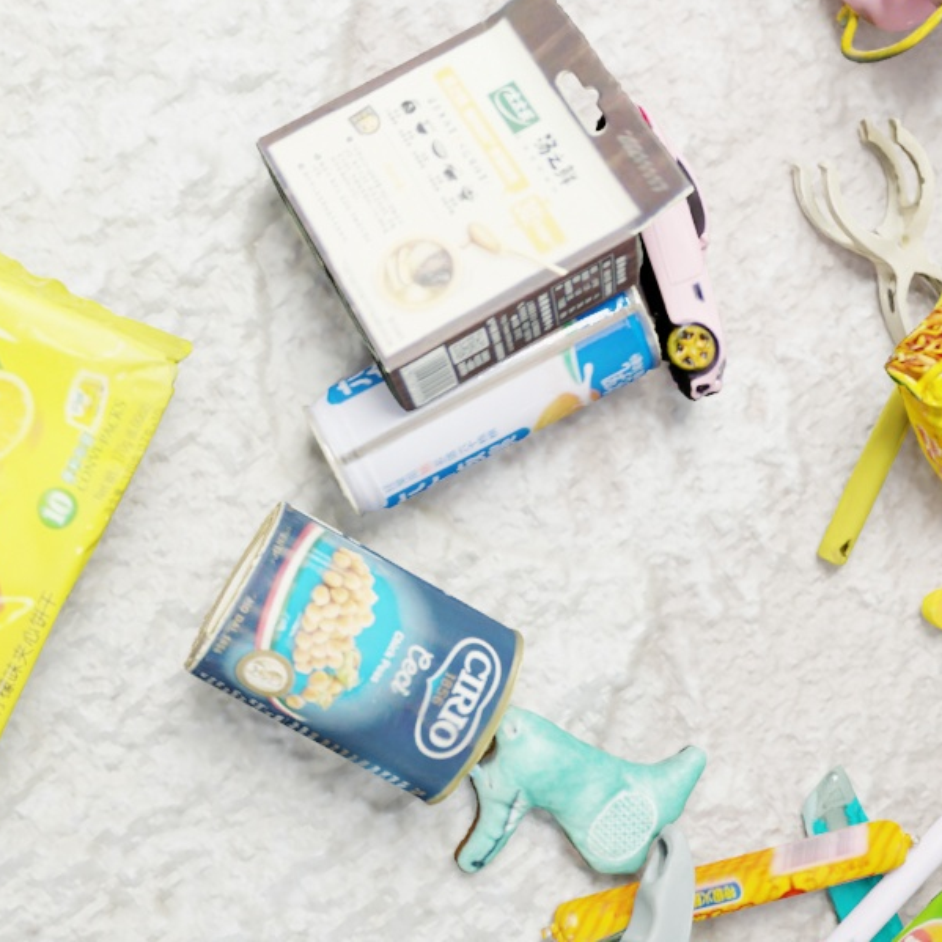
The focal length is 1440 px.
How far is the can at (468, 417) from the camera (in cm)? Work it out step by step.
Edge pixels: (326, 462), (641, 298)
True span ≈ 14.0 cm
Span in the image = √((641 − 326)² + (462 − 298)²) = 355 px
Depth = focal length × true span / span in the image = 1440 × 14.0 / 355 = 56.8 cm
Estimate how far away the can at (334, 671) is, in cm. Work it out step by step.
Edge pixels: (224, 587), (495, 735)
True span ≈ 11.9 cm
Span in the image = √((495 − 224)² + (735 − 587)²) = 309 px
Depth = focal length × true span / span in the image = 1440 × 11.9 / 309 = 55.5 cm
